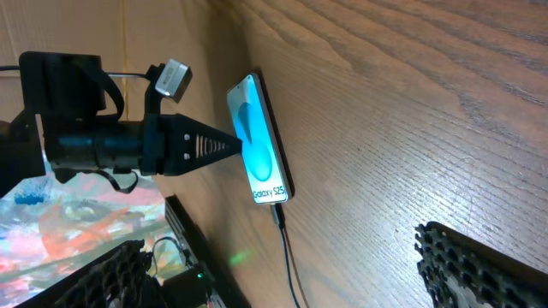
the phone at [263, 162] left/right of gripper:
Left.
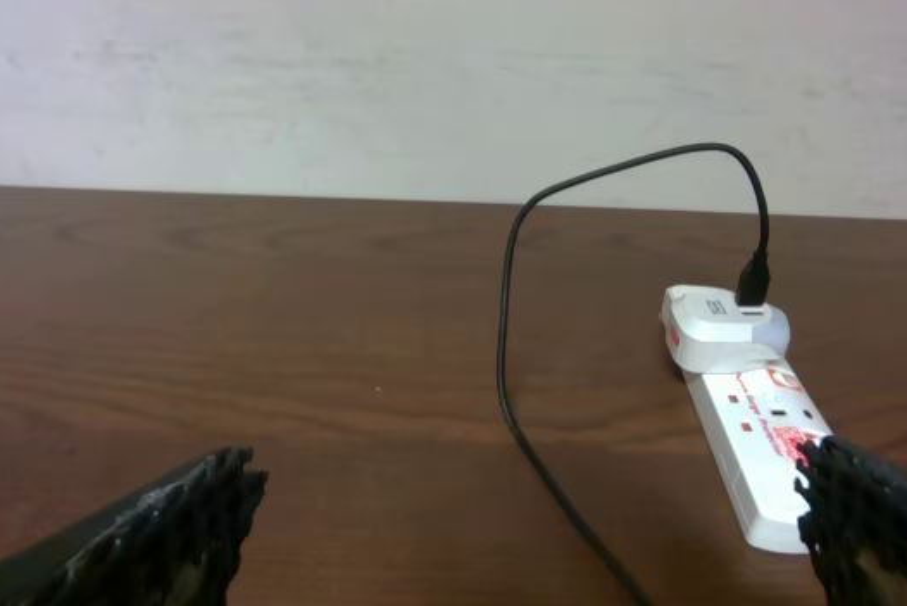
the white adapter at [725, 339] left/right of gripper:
Right.
